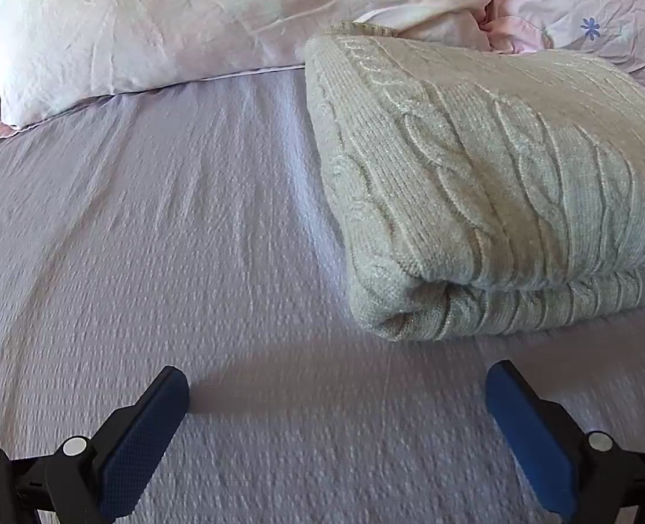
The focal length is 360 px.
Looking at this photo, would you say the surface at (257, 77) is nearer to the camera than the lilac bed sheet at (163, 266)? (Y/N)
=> N
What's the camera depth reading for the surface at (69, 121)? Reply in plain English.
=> Close to 24.5 cm.
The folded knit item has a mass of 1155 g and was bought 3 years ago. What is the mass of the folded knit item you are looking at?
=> 1155 g
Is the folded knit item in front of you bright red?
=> No, the folded knit item is a pale beige or cream colour.
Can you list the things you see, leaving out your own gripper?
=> A folded cable-knit item, a bed sheet and pillows
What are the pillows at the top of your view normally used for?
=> Resting your head on
